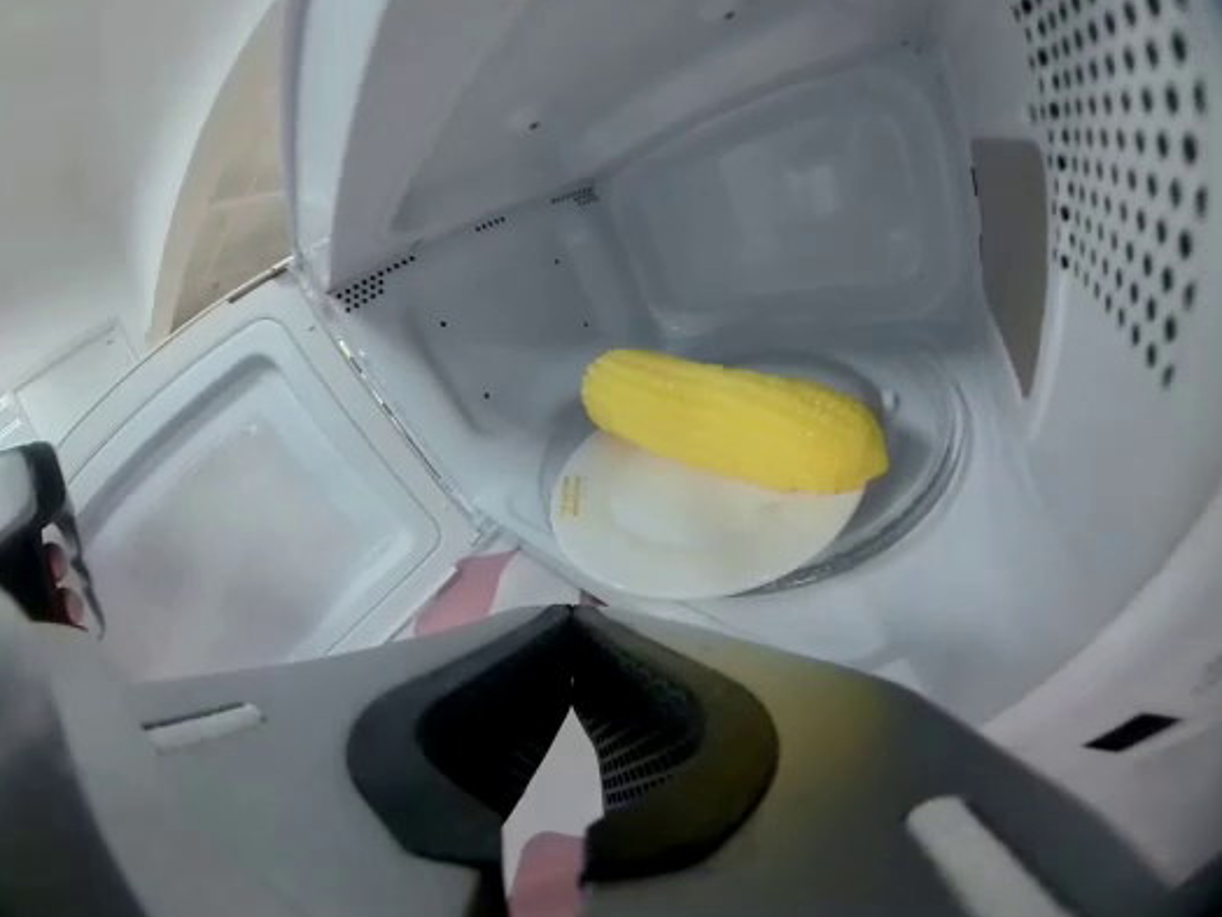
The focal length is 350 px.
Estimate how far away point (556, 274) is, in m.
0.291
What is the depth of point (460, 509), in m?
0.255
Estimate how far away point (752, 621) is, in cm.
10.2
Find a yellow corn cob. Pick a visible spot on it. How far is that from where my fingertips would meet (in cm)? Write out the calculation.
Where the fingertips would meet: pixel (550, 595), depth ~ 10.7 cm
Yellow corn cob: pixel (768, 430), depth ~ 11.8 cm
Forward = object depth - fingertip depth = 11.8 - 10.7 = 1.1 cm
Right of the fingertips ~ 7.8 cm
Down from the fingertips ~ -5.3 cm
Total distance = sqrt(forward**2 + right**2 + down**2) = sqrt(1.1**2 + 7.8**2 + (-5.3)**2) = 9.5 cm
